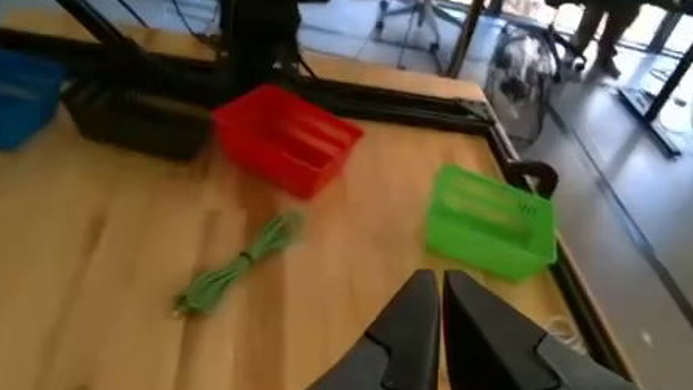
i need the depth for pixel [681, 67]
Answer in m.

2.833

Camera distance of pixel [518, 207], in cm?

62.1

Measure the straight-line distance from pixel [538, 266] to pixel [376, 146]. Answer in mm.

289

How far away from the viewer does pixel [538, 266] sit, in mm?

538

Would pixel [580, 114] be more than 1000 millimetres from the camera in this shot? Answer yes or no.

yes

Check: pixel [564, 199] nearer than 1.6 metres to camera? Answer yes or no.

no

